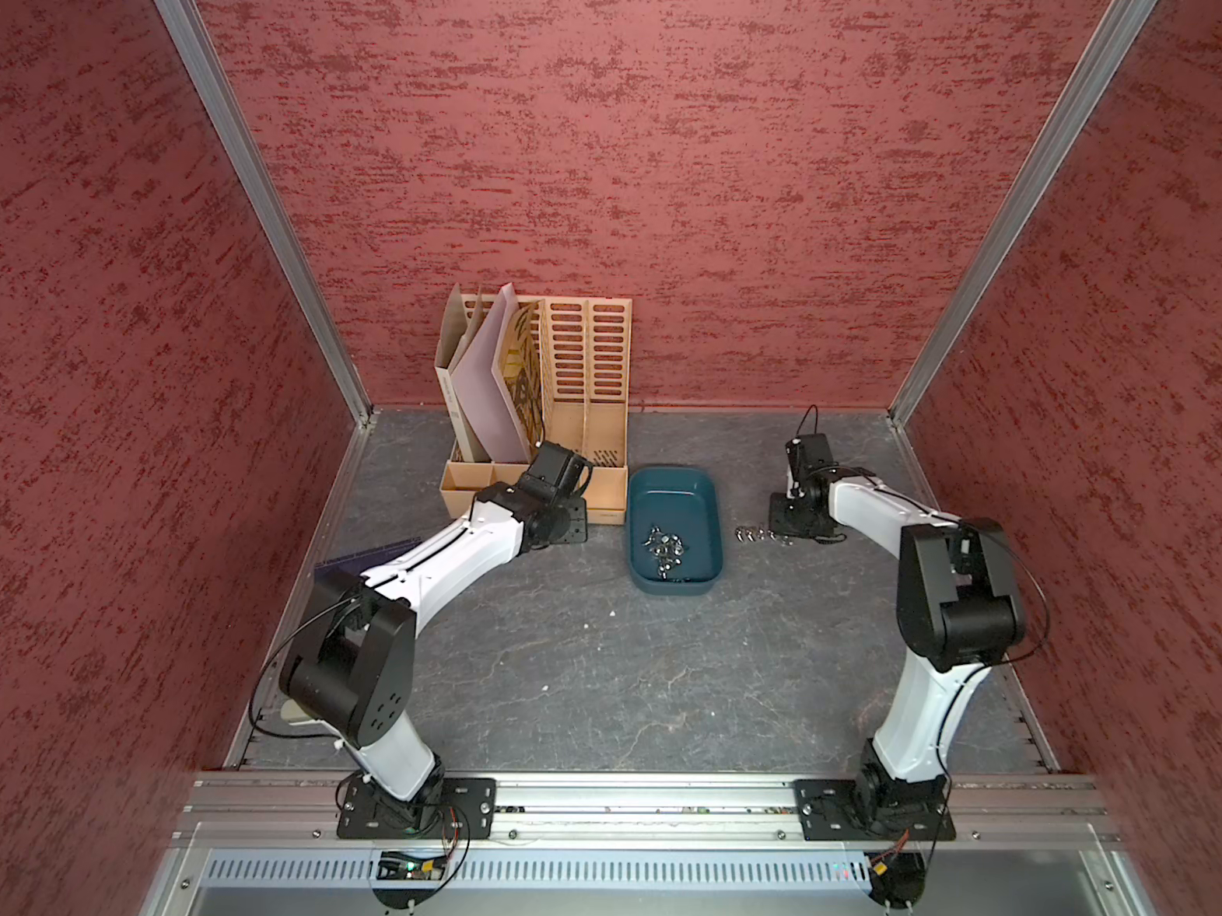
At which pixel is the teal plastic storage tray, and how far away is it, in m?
(674, 514), 1.045 m
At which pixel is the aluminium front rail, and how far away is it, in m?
(1029, 810), 0.776 m
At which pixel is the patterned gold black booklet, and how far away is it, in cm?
(525, 355), 107.0 cm
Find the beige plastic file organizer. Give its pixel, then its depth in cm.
(586, 340), 111.4 cm
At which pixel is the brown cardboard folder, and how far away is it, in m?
(460, 316), 1.054 m
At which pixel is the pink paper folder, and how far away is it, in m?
(502, 433), 1.041 m
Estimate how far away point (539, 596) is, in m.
0.959
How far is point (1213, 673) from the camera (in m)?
0.627
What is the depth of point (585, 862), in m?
0.719
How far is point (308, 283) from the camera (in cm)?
100.6
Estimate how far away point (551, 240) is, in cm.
96.2
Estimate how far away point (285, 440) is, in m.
0.981
